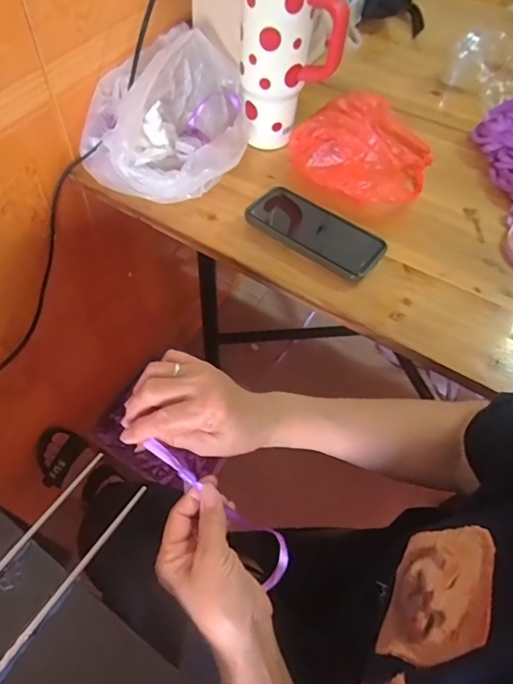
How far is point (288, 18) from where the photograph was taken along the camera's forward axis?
0.517 metres

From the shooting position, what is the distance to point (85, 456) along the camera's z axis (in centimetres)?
93.2

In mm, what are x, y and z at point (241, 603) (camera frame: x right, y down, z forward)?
(-11, 190, 352)

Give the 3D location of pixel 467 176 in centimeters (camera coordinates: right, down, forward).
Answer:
(28.6, -22.6, 65.6)

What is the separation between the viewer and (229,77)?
0.662 metres

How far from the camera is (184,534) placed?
1.281 ft

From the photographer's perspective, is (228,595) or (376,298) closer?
(228,595)

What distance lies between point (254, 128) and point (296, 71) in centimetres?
9.2

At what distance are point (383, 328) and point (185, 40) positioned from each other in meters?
0.442

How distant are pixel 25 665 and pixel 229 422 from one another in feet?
0.875

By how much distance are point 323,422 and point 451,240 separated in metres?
0.304

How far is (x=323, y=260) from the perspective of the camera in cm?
54.1

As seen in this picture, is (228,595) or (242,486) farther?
(242,486)

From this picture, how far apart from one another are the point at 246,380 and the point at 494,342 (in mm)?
941

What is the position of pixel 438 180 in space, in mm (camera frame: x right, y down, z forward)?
(241, -216, 639)

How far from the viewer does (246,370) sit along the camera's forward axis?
1.393m

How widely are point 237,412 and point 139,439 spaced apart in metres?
0.084

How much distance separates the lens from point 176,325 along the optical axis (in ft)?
3.433

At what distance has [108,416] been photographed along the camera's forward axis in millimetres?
1071

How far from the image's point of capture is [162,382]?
1.292 feet

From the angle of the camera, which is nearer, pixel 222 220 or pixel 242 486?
pixel 222 220

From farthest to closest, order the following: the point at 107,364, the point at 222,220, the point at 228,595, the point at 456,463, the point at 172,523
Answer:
the point at 107,364 → the point at 222,220 → the point at 456,463 → the point at 172,523 → the point at 228,595

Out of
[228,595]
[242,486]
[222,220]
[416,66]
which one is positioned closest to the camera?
[228,595]
